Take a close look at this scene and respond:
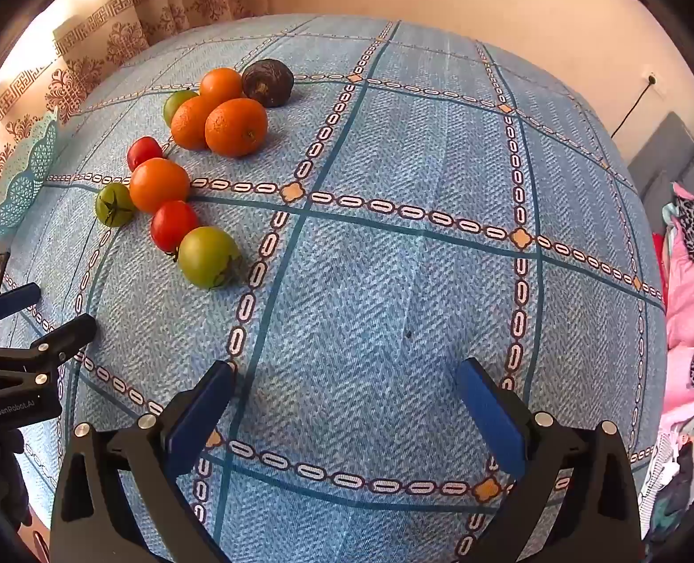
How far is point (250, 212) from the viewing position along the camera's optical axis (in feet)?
0.44

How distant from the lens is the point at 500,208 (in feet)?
0.44

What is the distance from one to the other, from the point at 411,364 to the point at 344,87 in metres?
0.20

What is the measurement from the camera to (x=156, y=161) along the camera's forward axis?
114mm

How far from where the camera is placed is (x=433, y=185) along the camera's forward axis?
0.14 metres

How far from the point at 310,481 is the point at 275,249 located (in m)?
0.11

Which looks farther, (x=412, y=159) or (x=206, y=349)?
(x=412, y=159)

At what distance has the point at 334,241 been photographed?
12.8 cm

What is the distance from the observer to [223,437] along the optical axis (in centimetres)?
9.6

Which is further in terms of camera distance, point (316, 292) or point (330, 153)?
point (330, 153)

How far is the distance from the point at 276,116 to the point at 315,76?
0.06 m

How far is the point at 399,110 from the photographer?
164 millimetres

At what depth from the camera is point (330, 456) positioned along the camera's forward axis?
95 mm

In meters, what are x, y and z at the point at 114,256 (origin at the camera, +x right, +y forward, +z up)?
(-0.150, 0.127, 0.017)

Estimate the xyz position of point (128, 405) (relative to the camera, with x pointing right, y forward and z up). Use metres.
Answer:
(-0.115, 0.098, -0.065)

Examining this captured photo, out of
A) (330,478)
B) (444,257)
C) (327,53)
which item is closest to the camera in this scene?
(330,478)

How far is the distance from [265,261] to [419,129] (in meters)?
0.13

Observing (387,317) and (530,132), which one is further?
(530,132)

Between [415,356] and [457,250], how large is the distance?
0.06 meters

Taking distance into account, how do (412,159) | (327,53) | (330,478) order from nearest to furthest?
(330,478) < (412,159) < (327,53)

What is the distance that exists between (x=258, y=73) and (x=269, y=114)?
35mm

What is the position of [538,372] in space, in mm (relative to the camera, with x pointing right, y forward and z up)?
(91, 101, -43)

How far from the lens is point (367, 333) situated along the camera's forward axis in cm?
11.3
